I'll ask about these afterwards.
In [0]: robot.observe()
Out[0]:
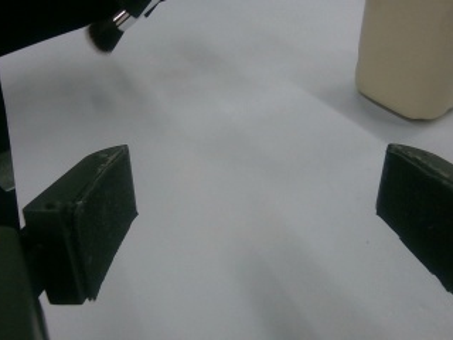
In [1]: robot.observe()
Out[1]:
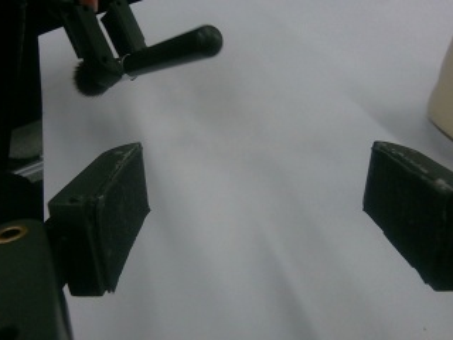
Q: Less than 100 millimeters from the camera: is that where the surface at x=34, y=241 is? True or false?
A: True.
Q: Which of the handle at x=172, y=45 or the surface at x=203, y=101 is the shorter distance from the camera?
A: The handle at x=172, y=45.
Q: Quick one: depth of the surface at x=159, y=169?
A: 251 millimeters.
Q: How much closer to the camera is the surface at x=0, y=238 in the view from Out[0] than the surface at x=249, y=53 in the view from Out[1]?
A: 273 millimeters.
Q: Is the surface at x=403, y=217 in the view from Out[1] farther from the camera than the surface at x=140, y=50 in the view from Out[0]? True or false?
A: False.
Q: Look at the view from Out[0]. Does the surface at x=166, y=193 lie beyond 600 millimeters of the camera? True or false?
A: False.
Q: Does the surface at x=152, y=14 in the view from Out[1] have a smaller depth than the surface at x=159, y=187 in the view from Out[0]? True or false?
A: False.
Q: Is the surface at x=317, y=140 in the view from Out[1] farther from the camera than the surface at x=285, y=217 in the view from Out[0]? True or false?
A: True.
